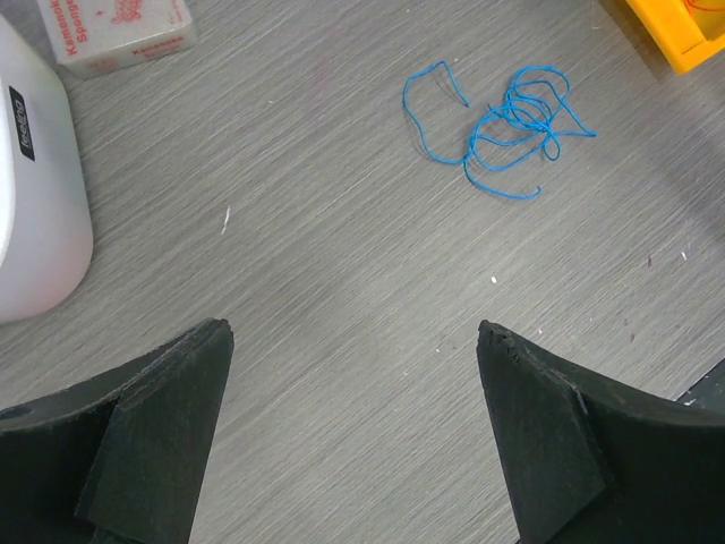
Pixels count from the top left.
[INFO] the small sponge box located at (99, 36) left-right offset from the jaws: left by 21.0 cm
